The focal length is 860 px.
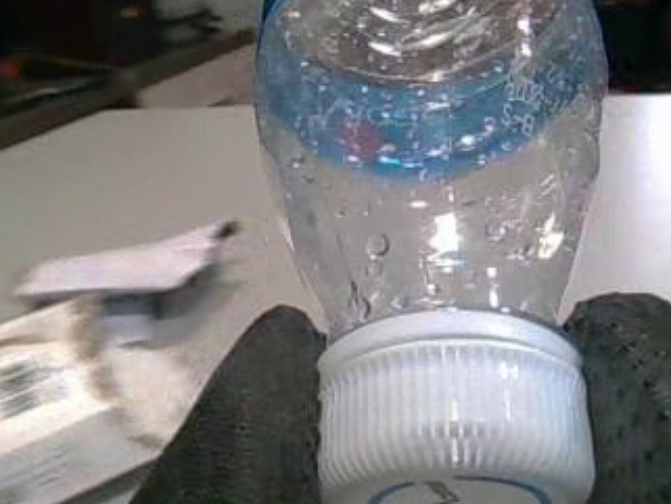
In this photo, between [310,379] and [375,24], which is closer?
[310,379]

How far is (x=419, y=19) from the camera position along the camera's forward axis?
0.368 feet

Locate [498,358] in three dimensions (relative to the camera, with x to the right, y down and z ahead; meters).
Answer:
(0.016, 0.010, 0.082)

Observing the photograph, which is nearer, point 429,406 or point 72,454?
point 429,406

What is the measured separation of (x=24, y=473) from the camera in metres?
0.264

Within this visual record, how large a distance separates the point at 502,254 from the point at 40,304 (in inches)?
12.99

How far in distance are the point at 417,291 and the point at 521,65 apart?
1.43 inches

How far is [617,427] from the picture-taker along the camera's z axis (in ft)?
0.261

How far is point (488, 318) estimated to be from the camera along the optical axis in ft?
0.279

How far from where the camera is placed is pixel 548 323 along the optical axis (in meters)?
0.089

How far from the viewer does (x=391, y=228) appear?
3.98 inches

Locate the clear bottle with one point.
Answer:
(433,97)

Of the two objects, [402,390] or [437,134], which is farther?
[437,134]

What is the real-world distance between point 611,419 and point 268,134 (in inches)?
2.59

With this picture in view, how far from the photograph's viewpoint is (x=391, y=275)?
9.7 centimetres

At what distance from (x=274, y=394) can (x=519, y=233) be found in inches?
1.47

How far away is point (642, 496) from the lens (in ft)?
0.236

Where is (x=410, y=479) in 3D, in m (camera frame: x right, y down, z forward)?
(0.007, 0.022, 0.080)
